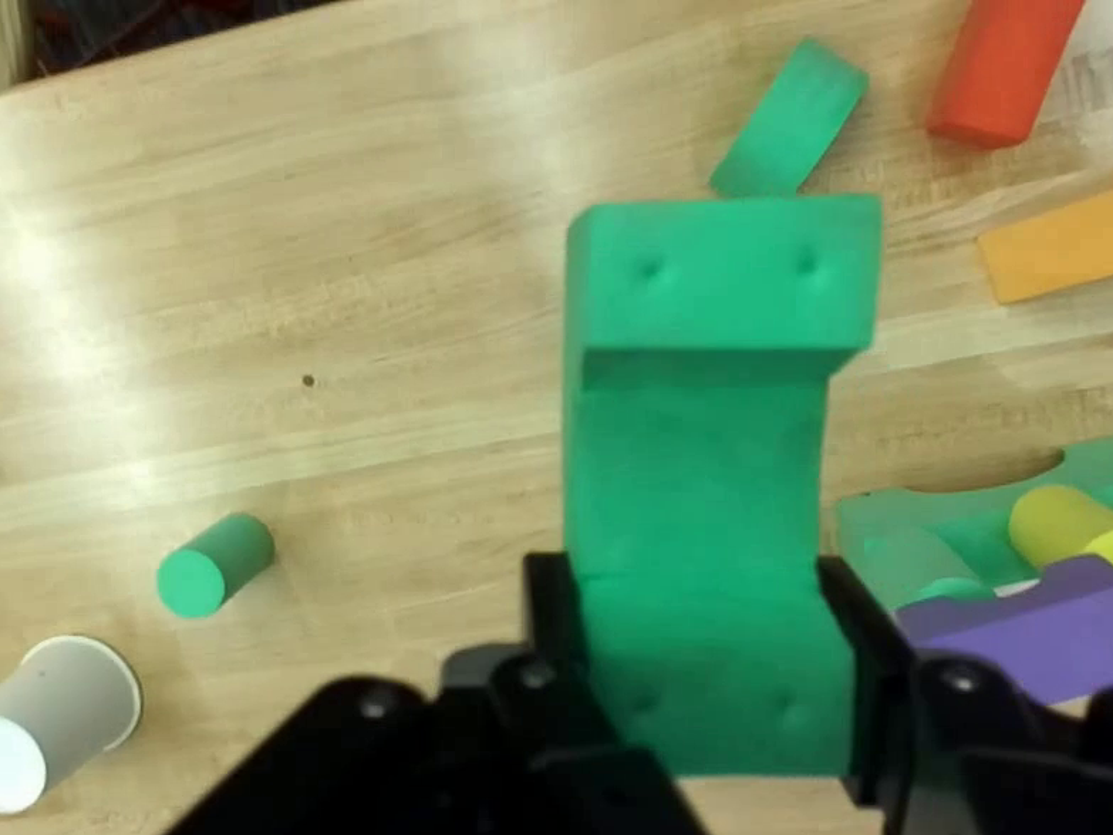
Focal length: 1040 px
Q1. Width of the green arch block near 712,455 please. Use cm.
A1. 3.7 centimeters

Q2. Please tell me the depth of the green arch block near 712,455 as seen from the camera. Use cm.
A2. 15.1 centimeters

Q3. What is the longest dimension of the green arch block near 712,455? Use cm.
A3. 7.6 centimeters

